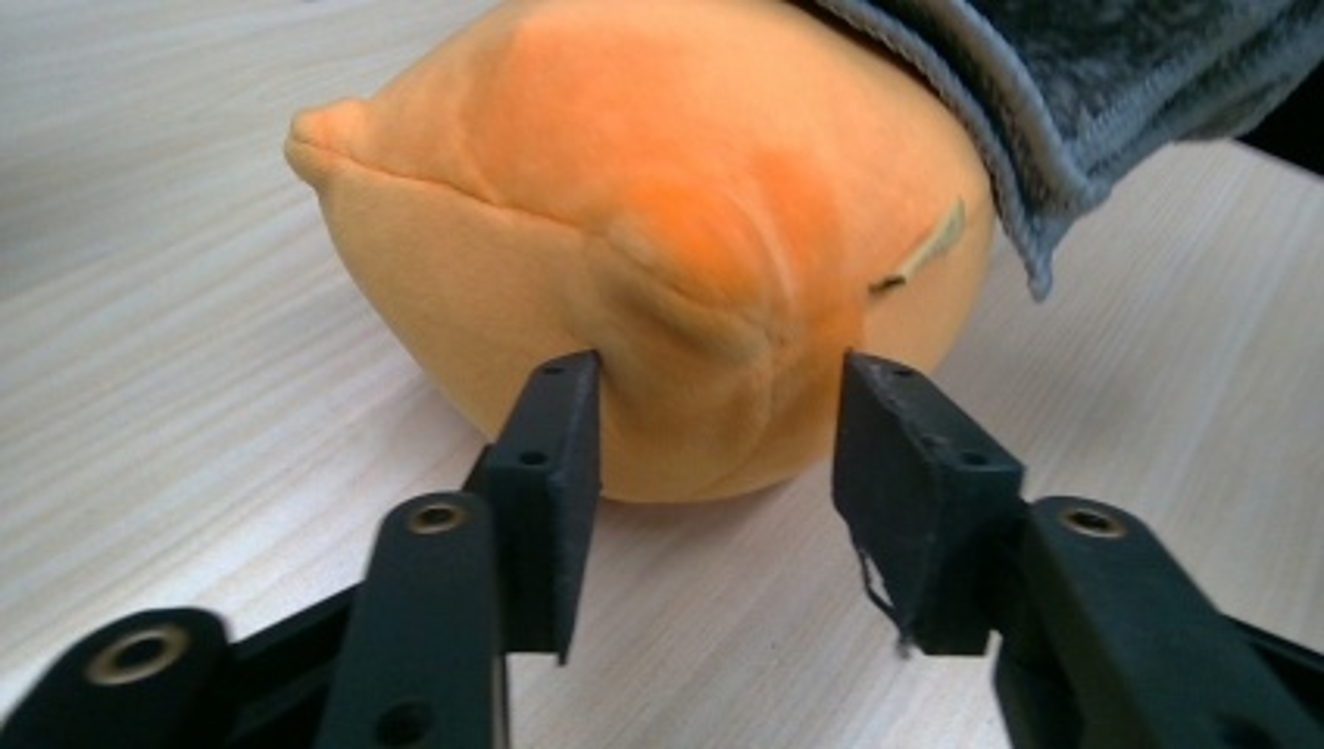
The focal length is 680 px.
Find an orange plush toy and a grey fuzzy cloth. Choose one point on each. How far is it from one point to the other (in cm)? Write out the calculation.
Orange plush toy: at (660, 182), depth ≈ 11.6 cm
Grey fuzzy cloth: at (1078, 82), depth ≈ 13.9 cm
Difference in the image plane ≈ 9.1 cm
Depth difference = 13.9 - 11.6 = 2.3 cm
Straight-line distance = √(difference in the image plane² + depth difference²) = √(9.1² + 2.3²) = 9.4 cm
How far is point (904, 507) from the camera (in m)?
0.081
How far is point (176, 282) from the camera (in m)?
0.197
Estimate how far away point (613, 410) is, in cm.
11.9
